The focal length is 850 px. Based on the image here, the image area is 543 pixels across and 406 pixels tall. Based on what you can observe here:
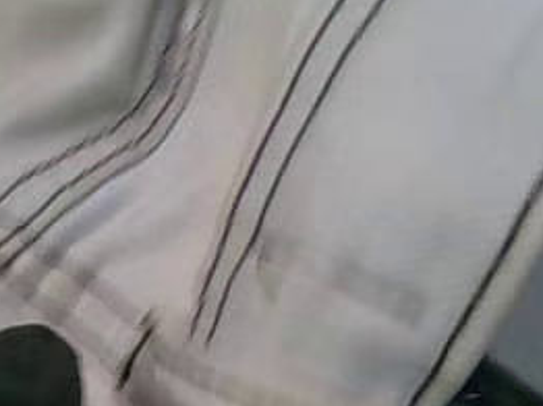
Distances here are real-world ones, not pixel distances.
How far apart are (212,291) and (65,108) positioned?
0.038 m

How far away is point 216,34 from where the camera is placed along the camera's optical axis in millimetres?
111

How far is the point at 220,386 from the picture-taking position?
81mm

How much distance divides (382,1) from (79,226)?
1.77 inches

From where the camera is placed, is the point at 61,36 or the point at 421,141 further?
the point at 61,36

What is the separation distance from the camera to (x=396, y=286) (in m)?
0.073

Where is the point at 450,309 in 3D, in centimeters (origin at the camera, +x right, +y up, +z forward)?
(1.5, -0.9, 7.2)

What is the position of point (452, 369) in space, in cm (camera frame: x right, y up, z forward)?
(1.5, -1.4, 7.1)

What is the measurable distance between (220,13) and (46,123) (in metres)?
0.027

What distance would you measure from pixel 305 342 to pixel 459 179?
1.9cm

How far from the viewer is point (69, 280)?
102 mm

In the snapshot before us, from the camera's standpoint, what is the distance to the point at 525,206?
0.232ft

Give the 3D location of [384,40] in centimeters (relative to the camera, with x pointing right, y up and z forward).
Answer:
(1.1, 1.5, 8.6)

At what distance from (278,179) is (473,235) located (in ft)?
0.079

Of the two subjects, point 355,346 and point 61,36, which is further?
point 61,36

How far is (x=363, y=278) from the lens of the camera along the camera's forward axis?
75 millimetres

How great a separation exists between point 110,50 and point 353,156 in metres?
0.046

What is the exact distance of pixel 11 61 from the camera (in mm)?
116

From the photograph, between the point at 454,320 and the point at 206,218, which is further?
the point at 206,218

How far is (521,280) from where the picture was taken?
0.257 ft

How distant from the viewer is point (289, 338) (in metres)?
0.078
